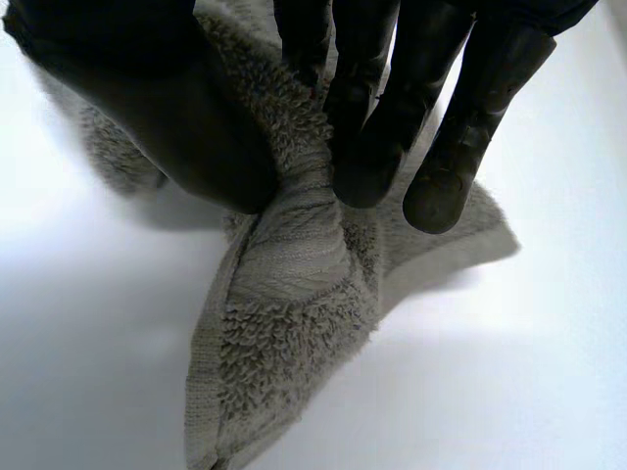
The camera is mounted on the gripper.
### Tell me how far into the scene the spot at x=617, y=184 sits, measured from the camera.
The camera is 48.7 cm from the spot at x=617, y=184.

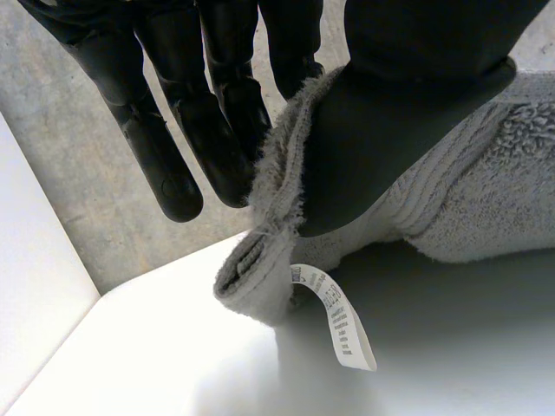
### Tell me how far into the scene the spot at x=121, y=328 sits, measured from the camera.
The camera is 40.1 cm from the spot at x=121, y=328.

